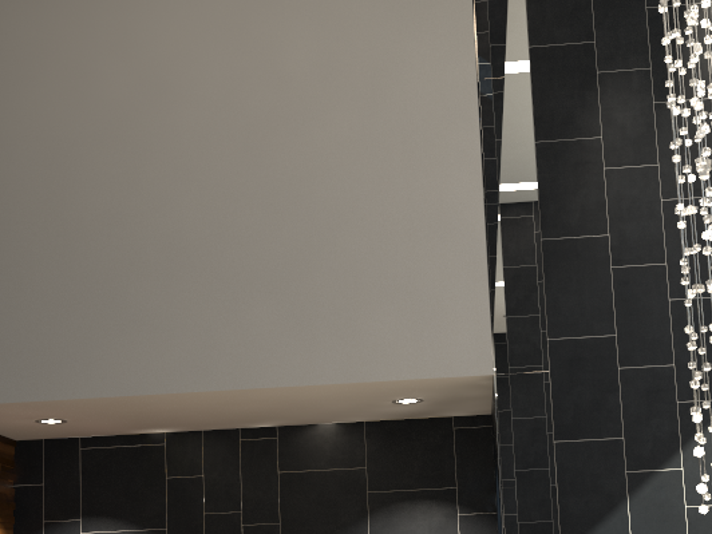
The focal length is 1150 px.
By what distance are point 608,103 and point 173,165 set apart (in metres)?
2.45

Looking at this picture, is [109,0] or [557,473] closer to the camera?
[557,473]

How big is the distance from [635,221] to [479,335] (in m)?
1.05

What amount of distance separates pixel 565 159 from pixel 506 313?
3.03 ft

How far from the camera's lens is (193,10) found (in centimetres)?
699

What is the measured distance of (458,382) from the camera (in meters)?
6.35

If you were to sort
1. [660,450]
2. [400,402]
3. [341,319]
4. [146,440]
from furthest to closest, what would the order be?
[146,440], [400,402], [341,319], [660,450]

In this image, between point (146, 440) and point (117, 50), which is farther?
point (146, 440)

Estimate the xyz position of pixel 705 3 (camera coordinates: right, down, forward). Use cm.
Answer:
(154, -114, 528)

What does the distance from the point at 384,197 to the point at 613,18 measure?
1625 millimetres

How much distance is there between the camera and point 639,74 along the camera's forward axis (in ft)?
21.6

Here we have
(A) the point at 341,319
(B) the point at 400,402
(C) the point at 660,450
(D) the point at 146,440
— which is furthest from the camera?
(D) the point at 146,440

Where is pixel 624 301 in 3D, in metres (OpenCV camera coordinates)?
(1.45, 0.19, 6.23)

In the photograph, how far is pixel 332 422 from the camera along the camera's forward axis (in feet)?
24.6

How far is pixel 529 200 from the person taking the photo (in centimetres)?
645

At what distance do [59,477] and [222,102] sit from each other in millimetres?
2730

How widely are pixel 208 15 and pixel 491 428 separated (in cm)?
304

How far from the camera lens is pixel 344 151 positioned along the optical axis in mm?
6642

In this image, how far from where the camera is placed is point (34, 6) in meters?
7.11

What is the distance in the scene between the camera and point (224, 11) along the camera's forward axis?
6965mm

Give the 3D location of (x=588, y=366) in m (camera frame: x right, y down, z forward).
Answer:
(1.25, 0.53, 6.15)

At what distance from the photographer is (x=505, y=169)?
6513mm

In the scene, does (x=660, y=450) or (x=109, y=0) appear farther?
(x=109, y=0)
